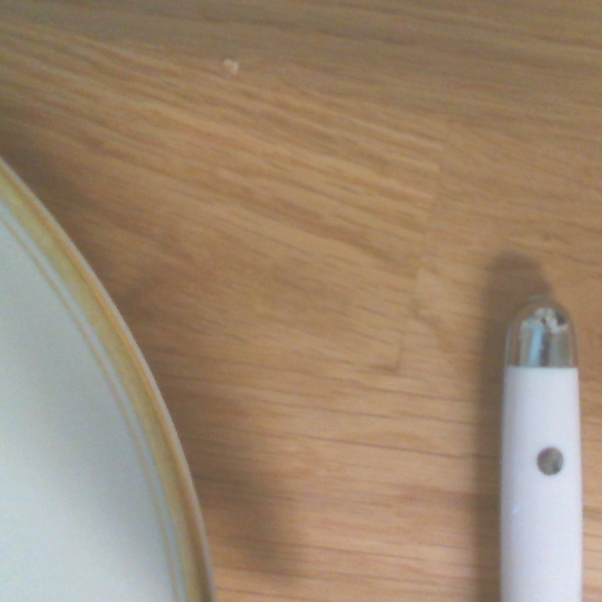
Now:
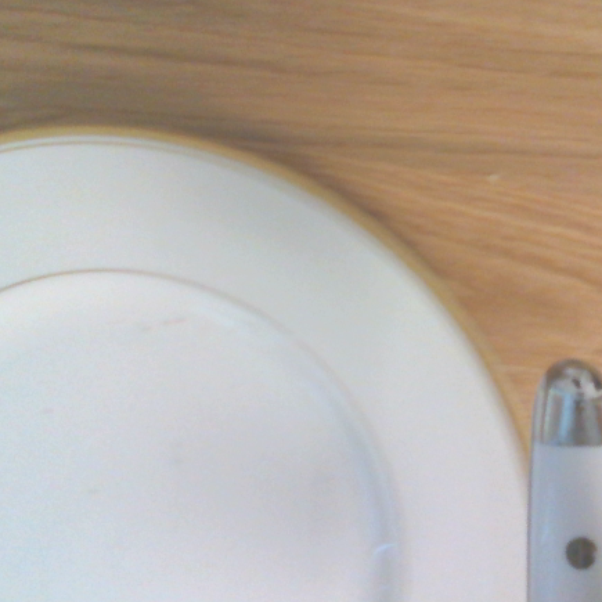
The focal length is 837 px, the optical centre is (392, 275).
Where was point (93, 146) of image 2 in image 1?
out of view
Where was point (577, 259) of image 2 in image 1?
[355, 213]
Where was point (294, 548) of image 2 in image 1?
out of view
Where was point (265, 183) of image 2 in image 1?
out of view
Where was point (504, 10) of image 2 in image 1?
out of view
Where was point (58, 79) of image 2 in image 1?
out of view
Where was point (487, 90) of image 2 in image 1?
out of view
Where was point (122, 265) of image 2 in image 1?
out of view
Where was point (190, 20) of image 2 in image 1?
out of view
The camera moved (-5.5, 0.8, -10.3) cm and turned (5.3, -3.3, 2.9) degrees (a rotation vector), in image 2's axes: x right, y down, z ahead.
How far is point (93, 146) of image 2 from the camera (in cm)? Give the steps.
Match in image 1: out of view, so can't triangulate
Depth ≈ 24.5 cm
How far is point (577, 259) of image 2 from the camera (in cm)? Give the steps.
Match in image 1: (355, 213)
Lens distortion: small
Without the rotation = (355, 213) rotated by (-5.3, 3.3, -2.9) degrees = (402, 291)
Parallax in x = 402 − 577 = -175 px
Pixels from centre = 402 − 392 = 10 px
Depth = (focal length × move right − pixels from centre × move ahead) ÷ parallax = (837 × (-5.5) − 10 × (-10.3)) ÷ (-175) = (-4603.5 − (-103)) ÷ (-175) = -4500.5 ÷ (-175) = 25.7 cm
